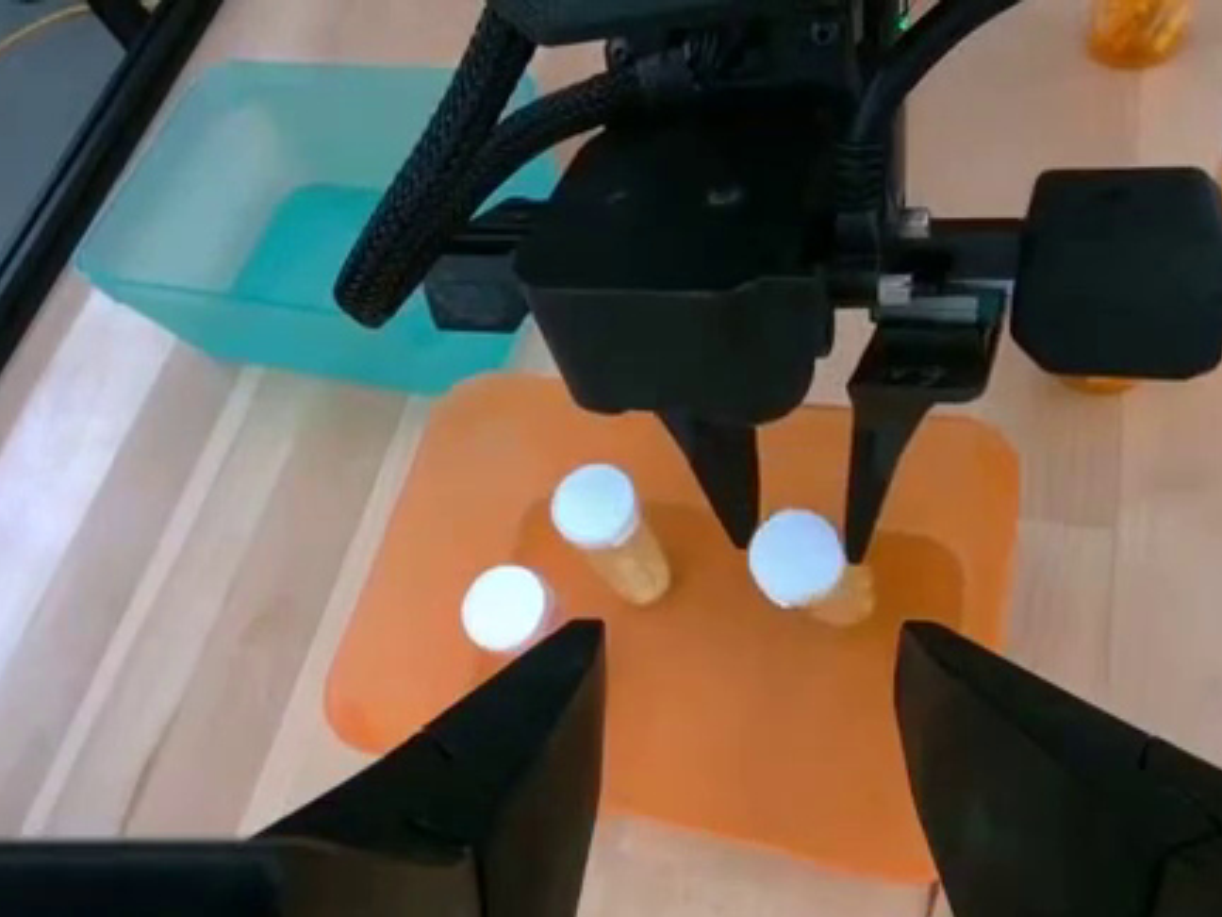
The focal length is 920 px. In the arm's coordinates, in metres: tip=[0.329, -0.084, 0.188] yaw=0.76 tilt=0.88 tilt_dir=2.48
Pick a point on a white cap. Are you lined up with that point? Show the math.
White cap: pixel (796, 556)
Where the gripper would land if lowered vertically: (817, 896)
Offset right in the image ≈ 0.004 m
Offset up in the image ≈ 0.082 m
Image right, in the arm's axes = (cos(yaw), sin(yaw)) = (cos(0.76), sin(0.76)) = (0.725, 0.689)
Image up, in the arm's axes = (-sin(yaw), cos(yaw)) = (-0.689, 0.725)
Move = offset right · image right + offset up · image up = 0.004 · (0.725, 0.689) + 0.082 · (-0.689, 0.725) = (-0.054, 0.062) m
New position = tip + move = (0.329, -0.084) + (-0.054, 0.062) = (0.275, -0.022) m
Length of the move = √((-0.054)² + 0.062²) = 0.082 m
Lined up (within 0.02 m)? 0.082 ≥ 0.02, so no
